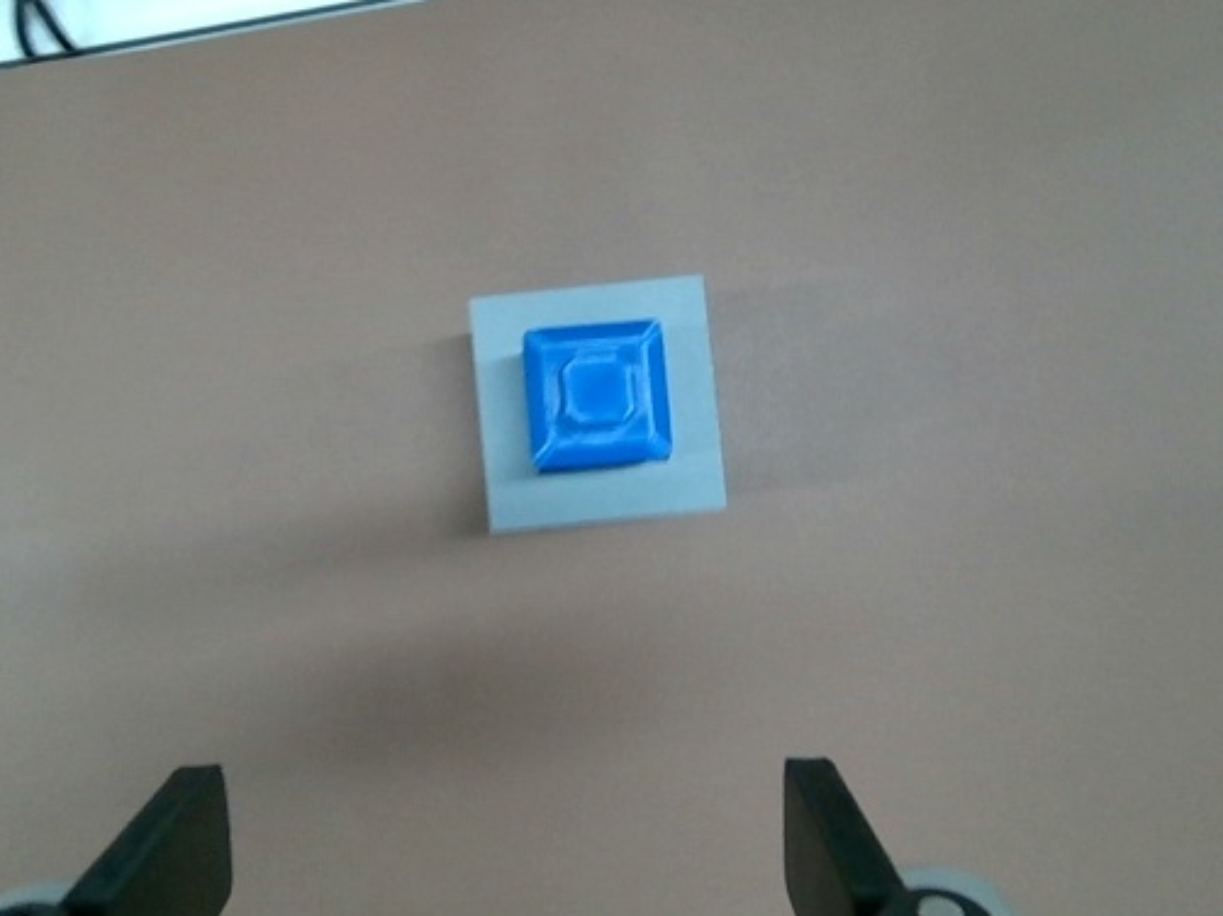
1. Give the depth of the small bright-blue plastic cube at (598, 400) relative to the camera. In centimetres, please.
29.8 cm
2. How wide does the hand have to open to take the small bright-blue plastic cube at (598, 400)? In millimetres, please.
45 mm
